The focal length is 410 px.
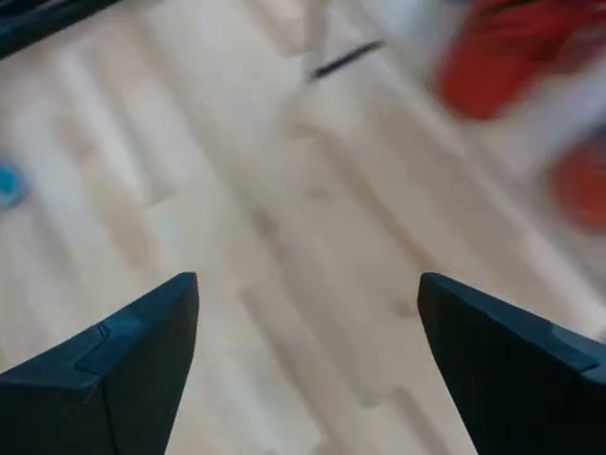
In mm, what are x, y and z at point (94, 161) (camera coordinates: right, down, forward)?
(-234, -74, 450)

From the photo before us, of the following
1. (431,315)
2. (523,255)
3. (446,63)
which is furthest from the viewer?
(523,255)

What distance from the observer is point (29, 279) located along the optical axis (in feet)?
1.33

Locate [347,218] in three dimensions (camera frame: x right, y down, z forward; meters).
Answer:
(0.046, -0.010, 0.436)

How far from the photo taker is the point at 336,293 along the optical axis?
0.41m

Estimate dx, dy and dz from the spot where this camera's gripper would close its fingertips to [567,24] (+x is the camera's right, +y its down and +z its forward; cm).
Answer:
(13.0, -12.1, 10.5)

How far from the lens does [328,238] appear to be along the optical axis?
1.405ft

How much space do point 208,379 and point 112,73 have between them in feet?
1.22

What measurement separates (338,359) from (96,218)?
290 mm

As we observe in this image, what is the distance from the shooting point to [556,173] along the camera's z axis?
0.900 ft

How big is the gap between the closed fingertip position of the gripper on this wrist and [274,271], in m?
0.31

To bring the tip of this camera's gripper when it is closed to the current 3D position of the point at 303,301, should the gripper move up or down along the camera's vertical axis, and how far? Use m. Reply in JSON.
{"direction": "down", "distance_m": 0.054}

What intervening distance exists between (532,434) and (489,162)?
26.2 cm

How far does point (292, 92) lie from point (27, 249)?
0.34 metres

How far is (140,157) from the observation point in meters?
0.45

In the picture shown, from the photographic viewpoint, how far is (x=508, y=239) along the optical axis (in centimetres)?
43.2

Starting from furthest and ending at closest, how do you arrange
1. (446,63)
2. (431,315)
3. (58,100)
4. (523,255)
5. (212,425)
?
1. (58,100)
2. (523,255)
3. (212,425)
4. (446,63)
5. (431,315)

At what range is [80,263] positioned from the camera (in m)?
0.41

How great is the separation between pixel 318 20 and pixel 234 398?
0.45m

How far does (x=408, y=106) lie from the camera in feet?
1.57

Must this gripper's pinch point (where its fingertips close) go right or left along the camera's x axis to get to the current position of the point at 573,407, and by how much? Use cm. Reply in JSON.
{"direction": "right", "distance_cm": 3.5}

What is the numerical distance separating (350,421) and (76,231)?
13.11 inches

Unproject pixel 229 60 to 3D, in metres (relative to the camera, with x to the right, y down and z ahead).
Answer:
(-0.090, -0.203, 0.496)

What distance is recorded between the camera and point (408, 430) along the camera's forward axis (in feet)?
1.23

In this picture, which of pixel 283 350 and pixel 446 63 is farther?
pixel 283 350

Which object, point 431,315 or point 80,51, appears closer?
point 431,315

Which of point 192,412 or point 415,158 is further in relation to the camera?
point 415,158
